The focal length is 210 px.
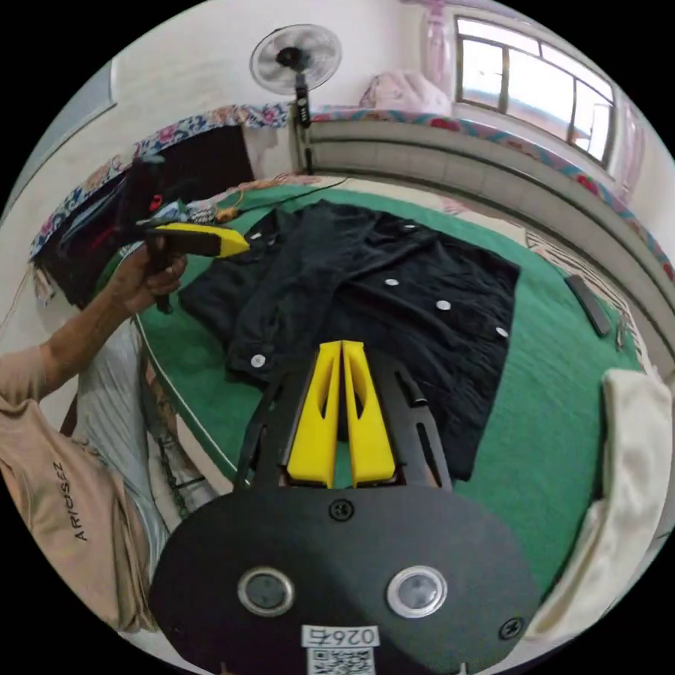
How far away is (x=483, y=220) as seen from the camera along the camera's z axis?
21.26 inches

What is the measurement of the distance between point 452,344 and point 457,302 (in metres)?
0.086

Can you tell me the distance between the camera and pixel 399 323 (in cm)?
30.5

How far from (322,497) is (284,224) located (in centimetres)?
58.2

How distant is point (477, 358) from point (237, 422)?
34.2 cm

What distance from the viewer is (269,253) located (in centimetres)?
44.6

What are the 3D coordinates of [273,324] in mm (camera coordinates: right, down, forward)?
(-100, -21, 323)

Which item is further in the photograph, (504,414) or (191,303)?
(191,303)

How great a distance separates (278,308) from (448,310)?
0.275m

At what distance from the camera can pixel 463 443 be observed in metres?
0.183

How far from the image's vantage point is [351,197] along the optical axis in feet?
2.054

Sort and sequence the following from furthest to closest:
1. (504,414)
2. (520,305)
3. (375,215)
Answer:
1. (375,215)
2. (520,305)
3. (504,414)

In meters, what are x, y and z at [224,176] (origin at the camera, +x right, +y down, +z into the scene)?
(-0.705, -0.997, 0.979)

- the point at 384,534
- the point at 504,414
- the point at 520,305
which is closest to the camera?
the point at 384,534

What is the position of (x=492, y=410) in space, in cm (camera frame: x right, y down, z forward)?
(20.6, 9.5, 22.4)

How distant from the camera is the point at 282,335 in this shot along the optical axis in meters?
0.313

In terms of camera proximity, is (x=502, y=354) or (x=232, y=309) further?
(x=232, y=309)

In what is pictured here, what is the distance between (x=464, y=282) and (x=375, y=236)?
0.228 metres

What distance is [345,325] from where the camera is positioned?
0.317 metres

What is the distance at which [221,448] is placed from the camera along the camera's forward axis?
23.5cm

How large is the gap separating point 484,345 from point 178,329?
1.799 feet

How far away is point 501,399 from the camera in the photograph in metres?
0.229
